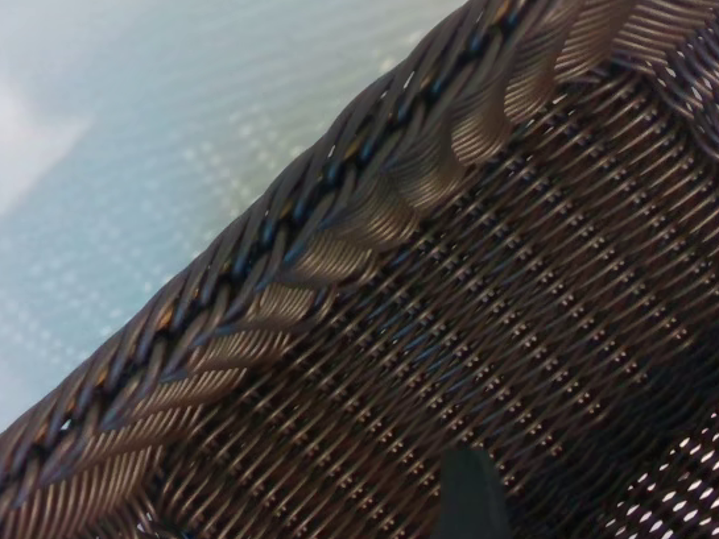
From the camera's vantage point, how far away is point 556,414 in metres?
0.252

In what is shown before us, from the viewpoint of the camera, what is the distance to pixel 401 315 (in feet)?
0.801

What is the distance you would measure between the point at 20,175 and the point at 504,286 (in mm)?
181

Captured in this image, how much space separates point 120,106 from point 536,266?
0.162 m

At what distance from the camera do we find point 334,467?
0.815 ft

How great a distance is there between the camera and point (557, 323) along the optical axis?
0.816 ft

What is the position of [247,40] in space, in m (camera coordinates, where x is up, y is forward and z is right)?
(0.084, 0.249, -0.041)

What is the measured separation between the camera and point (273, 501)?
24.8cm

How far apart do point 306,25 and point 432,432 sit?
156mm

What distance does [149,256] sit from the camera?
0.854 feet

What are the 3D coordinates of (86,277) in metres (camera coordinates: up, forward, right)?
(-0.003, 0.260, -0.103)

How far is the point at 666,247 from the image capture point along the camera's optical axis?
0.248 meters

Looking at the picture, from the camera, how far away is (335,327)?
243mm

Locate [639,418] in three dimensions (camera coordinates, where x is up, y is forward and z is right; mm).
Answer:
(-55, 254, 104)

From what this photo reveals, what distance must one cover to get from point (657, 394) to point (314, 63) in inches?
6.94

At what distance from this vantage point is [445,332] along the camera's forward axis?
0.807ft

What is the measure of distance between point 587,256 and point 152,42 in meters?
0.175

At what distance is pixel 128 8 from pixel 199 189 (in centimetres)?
6.8
